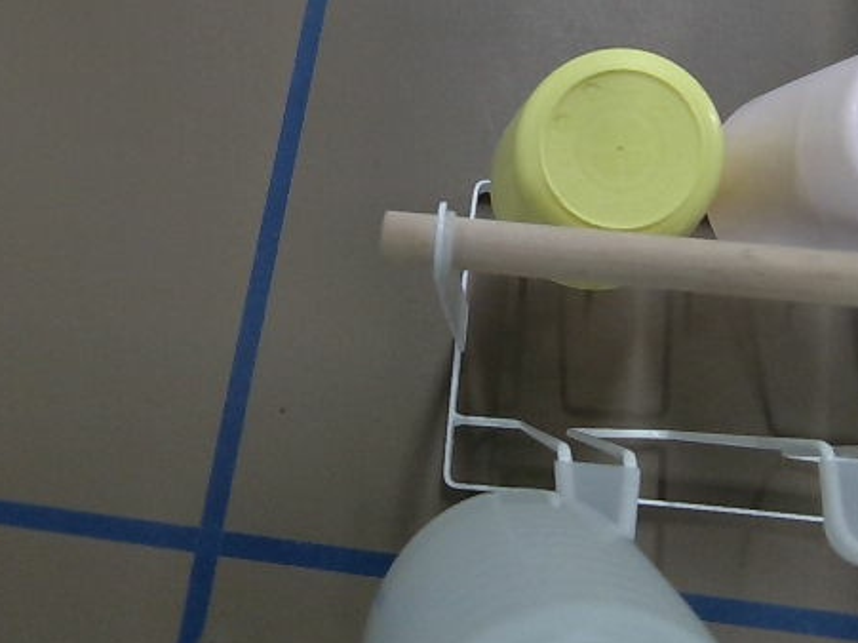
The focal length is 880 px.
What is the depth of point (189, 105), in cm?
41.6
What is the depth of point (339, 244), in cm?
39.7
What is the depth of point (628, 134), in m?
0.238
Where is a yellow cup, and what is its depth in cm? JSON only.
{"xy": [613, 145], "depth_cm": 23.8}
